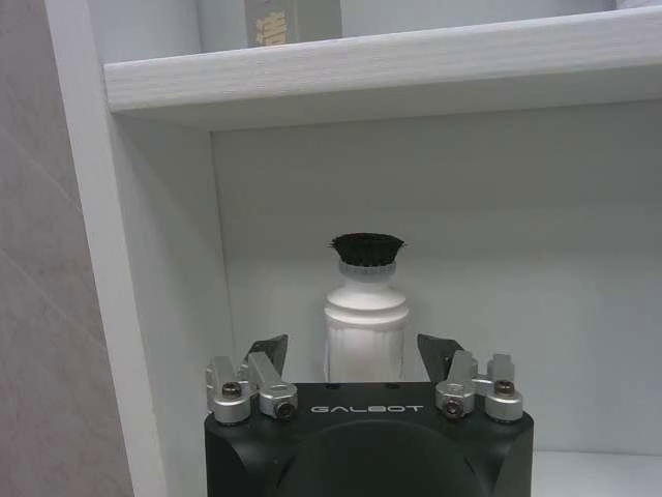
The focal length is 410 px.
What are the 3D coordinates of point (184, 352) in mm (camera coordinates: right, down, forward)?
(-70, 47, 192)

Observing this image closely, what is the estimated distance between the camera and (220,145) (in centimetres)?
23.8

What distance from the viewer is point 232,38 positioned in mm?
222

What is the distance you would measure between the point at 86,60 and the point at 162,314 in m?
0.101

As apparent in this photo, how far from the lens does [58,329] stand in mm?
295

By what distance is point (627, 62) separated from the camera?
129mm

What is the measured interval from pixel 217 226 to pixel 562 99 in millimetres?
187

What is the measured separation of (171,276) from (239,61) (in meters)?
0.096

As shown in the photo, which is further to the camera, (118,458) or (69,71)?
(118,458)

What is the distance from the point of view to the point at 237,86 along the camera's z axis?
0.144 metres

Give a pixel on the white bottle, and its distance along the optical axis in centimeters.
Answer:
(364, 312), 18.0 centimeters

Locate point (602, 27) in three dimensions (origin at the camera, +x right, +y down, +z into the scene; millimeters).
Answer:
(85, -71, 127)

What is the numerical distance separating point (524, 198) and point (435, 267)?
0.062 m

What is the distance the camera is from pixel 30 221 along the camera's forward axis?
0.281 meters

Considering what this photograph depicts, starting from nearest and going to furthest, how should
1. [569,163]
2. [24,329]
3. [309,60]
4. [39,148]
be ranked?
[309,60] → [569,163] → [39,148] → [24,329]

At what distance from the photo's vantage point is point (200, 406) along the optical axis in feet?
0.668

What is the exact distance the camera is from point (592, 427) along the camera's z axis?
0.796 feet

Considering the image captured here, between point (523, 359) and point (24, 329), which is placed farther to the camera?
point (24, 329)
